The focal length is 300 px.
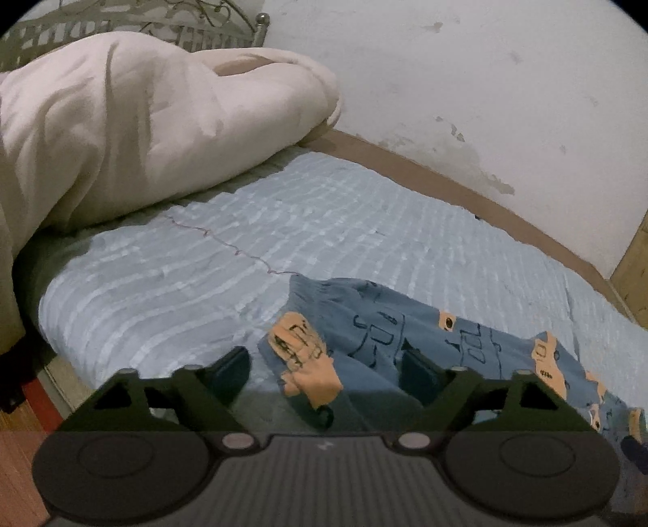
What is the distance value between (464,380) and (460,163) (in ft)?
4.661

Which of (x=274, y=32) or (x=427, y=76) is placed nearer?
(x=427, y=76)

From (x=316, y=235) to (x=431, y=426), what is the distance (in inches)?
10.84

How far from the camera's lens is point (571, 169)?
3.262ft

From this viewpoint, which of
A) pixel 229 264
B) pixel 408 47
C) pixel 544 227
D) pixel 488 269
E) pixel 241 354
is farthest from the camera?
pixel 544 227

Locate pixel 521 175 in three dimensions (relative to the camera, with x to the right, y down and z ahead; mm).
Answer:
(912, -492, 1136)

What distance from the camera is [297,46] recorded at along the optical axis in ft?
4.097

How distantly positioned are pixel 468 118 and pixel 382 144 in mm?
449

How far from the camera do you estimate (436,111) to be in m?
1.176

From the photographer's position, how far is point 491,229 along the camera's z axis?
56.5 cm

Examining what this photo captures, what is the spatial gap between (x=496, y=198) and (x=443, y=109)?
49.2 cm

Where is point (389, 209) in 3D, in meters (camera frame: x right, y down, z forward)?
(0.099, -0.112, 0.456)

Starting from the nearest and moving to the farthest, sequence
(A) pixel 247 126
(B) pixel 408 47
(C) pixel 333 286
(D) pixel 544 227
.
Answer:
(C) pixel 333 286 → (A) pixel 247 126 → (B) pixel 408 47 → (D) pixel 544 227

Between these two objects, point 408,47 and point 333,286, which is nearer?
point 333,286

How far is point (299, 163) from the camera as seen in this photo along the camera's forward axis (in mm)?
531

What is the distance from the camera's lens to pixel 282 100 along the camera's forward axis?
398mm

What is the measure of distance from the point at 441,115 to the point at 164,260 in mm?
1389

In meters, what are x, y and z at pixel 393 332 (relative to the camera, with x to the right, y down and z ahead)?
(0.044, 0.035, 0.197)

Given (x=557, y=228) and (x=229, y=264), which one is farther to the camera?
(x=557, y=228)

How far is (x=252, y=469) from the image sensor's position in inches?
1.91

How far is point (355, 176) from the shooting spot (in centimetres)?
54.8

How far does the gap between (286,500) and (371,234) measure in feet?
1.124

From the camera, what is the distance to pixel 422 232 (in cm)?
41.9
